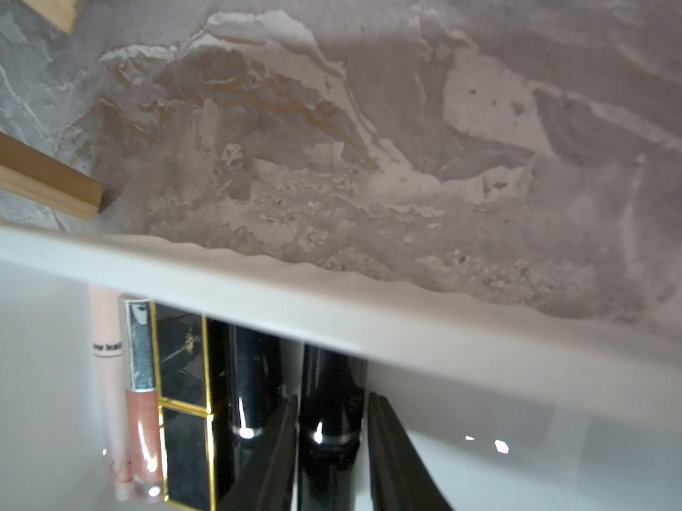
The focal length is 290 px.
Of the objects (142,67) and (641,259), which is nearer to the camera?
(641,259)

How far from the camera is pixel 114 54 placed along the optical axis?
12.1 cm

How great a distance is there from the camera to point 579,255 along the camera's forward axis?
0.082m

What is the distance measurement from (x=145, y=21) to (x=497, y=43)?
134mm

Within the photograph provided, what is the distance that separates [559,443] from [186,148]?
159 mm

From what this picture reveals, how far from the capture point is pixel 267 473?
6.3 centimetres

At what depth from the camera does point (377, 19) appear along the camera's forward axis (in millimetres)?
90

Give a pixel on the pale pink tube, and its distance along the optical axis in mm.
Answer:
(106, 354), 112 mm

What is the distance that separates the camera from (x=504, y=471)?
0.090 metres

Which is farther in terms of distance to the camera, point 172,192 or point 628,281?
point 172,192

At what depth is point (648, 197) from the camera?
77 millimetres

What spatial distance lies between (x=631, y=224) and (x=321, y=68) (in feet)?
0.332

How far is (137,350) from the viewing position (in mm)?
103

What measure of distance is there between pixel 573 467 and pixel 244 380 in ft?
0.326

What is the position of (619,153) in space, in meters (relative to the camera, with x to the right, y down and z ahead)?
(0.074, -0.025, 0.077)

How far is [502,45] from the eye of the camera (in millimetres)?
82

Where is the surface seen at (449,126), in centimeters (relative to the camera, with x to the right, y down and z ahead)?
(3.3, -3.7, 8.7)
